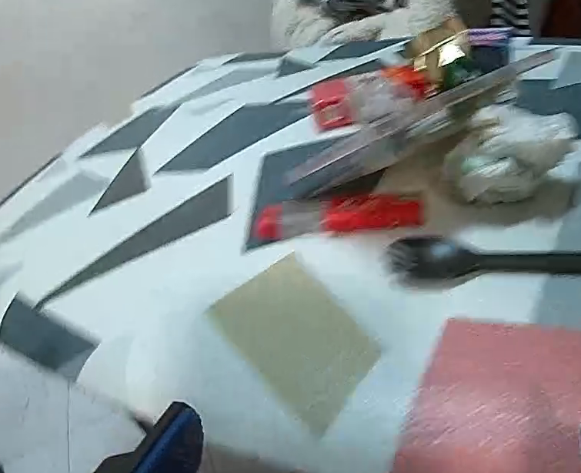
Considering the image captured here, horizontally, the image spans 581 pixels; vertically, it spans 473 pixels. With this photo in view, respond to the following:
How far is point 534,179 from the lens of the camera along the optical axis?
198 mm

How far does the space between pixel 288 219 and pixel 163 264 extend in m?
0.07

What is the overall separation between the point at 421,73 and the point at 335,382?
0.28 metres

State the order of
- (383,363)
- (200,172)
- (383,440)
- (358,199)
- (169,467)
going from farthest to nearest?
(200,172) > (358,199) > (383,363) > (383,440) > (169,467)

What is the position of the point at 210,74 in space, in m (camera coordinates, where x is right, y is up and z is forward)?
(-0.129, 0.243, 0.686)

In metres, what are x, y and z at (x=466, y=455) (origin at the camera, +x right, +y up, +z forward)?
(0.050, -0.064, 0.121)

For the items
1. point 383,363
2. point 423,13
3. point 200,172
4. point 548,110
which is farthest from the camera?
point 423,13

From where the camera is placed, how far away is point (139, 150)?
1.516 ft

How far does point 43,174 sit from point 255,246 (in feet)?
1.36

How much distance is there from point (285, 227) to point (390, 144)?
0.226ft

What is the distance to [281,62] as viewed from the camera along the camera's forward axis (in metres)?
0.64

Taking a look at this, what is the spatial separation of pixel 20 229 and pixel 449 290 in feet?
1.26

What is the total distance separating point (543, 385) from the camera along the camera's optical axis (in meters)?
0.13

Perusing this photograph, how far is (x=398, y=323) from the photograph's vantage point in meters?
0.17

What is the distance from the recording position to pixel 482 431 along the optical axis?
12.4 cm

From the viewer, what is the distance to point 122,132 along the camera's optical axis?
1.797ft

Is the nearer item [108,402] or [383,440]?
[383,440]

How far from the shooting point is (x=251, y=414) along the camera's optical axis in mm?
159

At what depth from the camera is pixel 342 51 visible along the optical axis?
0.62 metres

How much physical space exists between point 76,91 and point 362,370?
1.22m

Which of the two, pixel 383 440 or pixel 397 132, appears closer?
pixel 383 440

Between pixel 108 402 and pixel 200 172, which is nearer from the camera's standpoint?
pixel 108 402

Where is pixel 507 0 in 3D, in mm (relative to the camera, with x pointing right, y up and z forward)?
(349, 419, 684)
